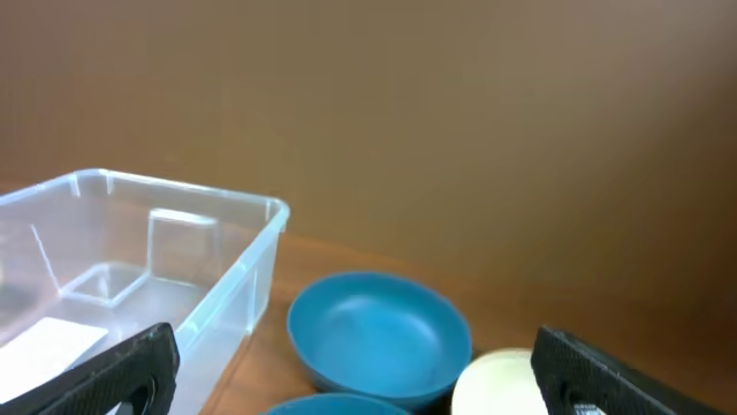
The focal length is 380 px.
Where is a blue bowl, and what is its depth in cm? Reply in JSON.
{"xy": [380, 334], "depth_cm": 46.0}
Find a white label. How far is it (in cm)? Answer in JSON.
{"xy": [47, 347], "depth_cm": 36.9}
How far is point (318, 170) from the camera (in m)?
0.623
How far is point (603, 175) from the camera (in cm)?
55.4
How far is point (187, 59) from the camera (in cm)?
59.5
